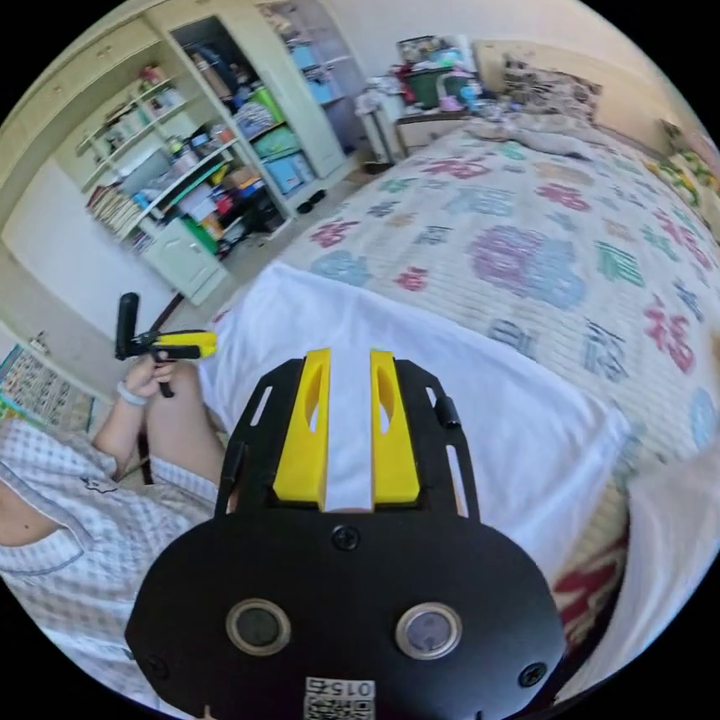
<question>Let me check the distance from the surface at (480, 441) to the surface at (256, 247). Answer in centimetres. Format: JSON</question>
<answer>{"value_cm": 209.2}</answer>
<question>So how far away from us is the surface at (306, 160) in this picture? Answer in centimetres. Format: JSON</question>
<answer>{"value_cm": 162.6}</answer>
<question>Can you tell how far the surface at (354, 163) is from the camera? Answer in centimetres. Format: JSON</question>
<answer>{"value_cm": 188.2}</answer>
<question>Not the pixel distance, the real one: how far is the surface at (306, 160) from the surface at (472, 268)? Answer in centimetres. Format: JSON</question>
<answer>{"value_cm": 221.8}</answer>
